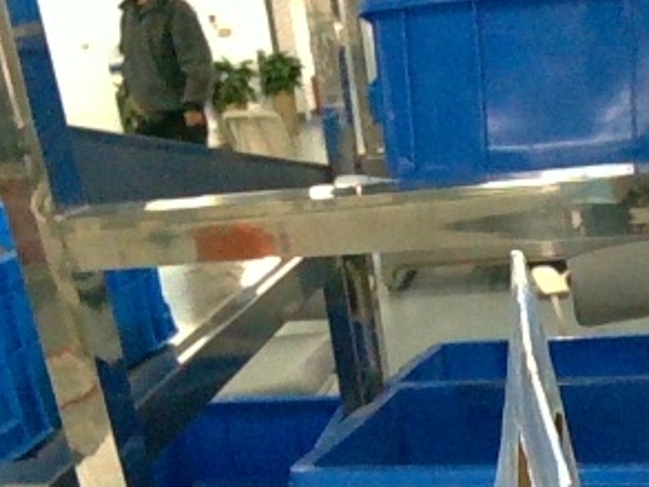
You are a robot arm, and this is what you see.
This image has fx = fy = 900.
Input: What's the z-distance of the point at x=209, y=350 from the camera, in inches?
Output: 37.2in
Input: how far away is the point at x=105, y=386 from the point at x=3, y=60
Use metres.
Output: 0.225m
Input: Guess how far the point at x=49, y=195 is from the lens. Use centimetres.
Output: 62.0cm
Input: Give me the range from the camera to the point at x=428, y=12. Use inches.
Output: 32.1in
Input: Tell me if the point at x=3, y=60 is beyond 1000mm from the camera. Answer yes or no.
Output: no
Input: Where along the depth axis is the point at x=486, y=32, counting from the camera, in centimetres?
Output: 79.8cm
